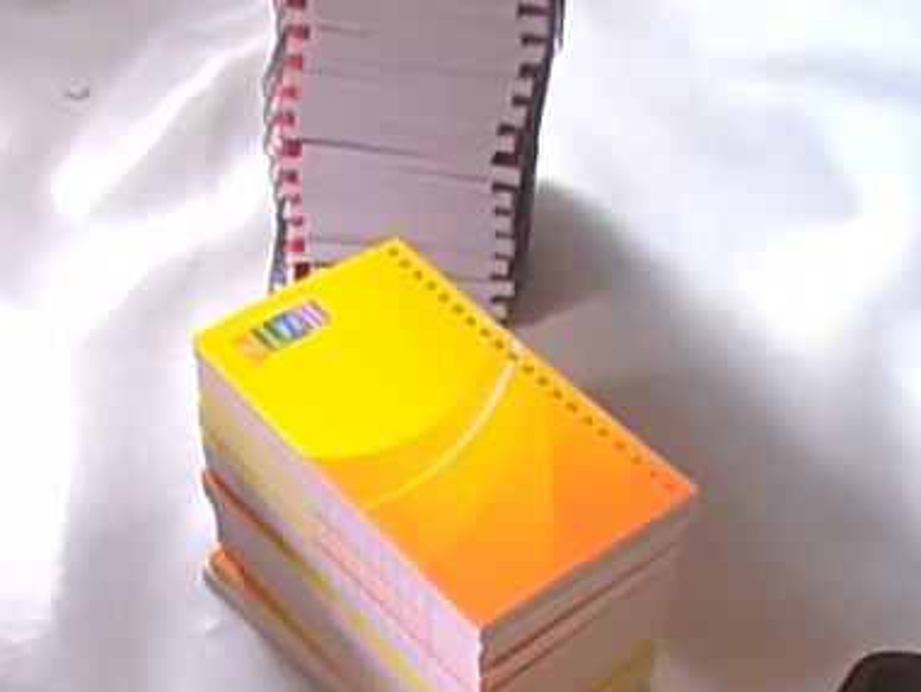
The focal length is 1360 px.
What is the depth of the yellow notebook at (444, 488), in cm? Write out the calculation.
Edges: (258, 300), (578, 602)
Real size ≈ 12.6 cm
Apparent size = √((578 - 258)² + (602 - 300)²) = 440 px
Distance = focal length × real size / apparent size = 1360 × 12.6 / 440 = 38.9 cm
